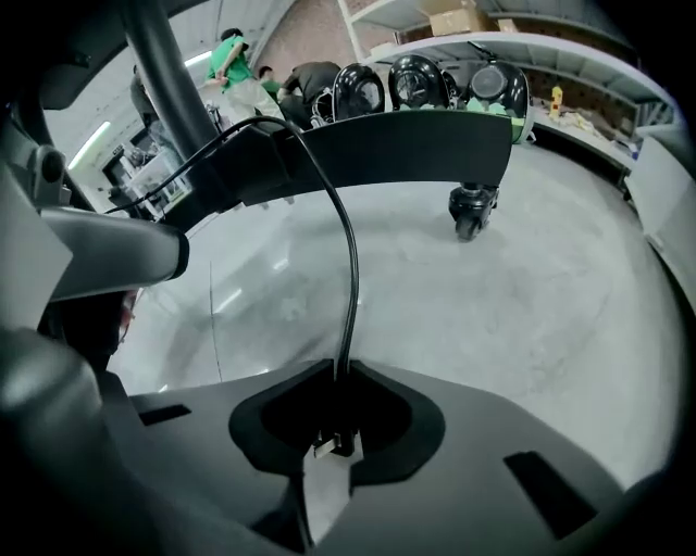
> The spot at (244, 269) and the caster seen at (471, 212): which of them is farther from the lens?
the spot at (244, 269)
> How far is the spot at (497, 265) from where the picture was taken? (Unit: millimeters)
roughly 125 millimeters
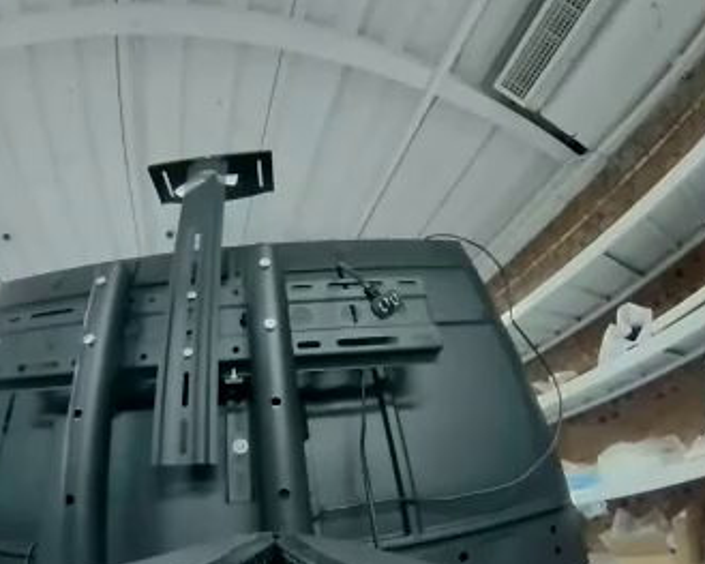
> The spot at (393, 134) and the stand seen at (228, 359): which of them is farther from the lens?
the spot at (393, 134)
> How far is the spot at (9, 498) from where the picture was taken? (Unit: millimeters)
roughly 232 millimeters
